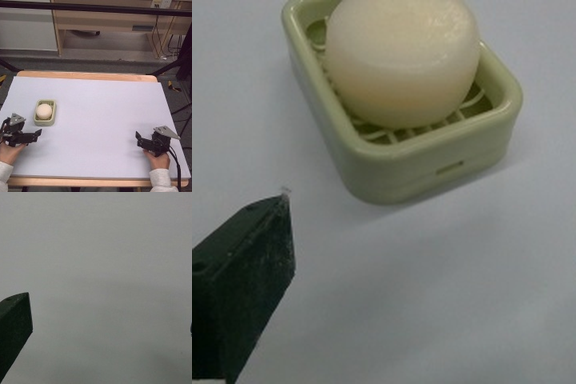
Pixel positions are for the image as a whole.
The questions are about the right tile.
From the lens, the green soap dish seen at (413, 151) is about 0.136 m away.
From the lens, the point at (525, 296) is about 0.136 m away.
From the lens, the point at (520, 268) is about 0.142 m away.
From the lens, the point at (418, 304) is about 0.136 m away.
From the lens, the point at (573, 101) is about 0.188 m away.
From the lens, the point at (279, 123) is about 0.185 m away.
